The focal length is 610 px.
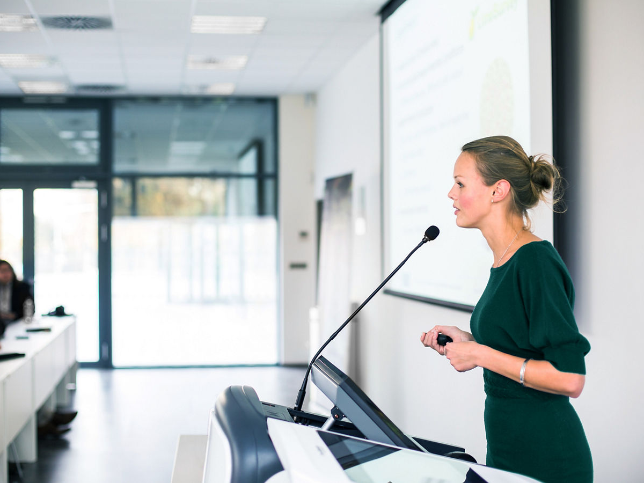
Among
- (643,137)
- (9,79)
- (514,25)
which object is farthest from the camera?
(9,79)

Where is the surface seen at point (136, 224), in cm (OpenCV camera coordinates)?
(-235, -21, 767)

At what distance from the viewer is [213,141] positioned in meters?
7.81

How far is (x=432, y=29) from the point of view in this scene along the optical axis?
357 cm

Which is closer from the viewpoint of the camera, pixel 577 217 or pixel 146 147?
pixel 577 217

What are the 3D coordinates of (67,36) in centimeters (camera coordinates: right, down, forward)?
(-219, -176, 522)

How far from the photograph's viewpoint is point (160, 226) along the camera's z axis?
7.72 metres

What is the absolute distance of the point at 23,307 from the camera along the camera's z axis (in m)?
6.05

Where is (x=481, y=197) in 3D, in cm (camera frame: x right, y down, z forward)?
(39, -11, 149)

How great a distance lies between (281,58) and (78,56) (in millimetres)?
1945

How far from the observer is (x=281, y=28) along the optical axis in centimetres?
510

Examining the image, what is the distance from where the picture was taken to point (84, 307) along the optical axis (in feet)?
25.0

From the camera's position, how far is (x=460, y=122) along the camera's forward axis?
3178 millimetres

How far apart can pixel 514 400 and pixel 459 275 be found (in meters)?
1.84

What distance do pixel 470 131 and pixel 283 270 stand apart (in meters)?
4.86

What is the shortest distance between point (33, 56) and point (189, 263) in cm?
304

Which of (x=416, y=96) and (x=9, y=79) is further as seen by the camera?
(x=9, y=79)

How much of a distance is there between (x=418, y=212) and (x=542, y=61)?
4.99 ft

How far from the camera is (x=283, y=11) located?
469 centimetres

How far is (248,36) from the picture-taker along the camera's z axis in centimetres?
531

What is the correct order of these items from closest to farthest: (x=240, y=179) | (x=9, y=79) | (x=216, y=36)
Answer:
(x=216, y=36), (x=9, y=79), (x=240, y=179)

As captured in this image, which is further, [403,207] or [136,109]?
[136,109]

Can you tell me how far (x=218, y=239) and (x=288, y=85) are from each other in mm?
2136
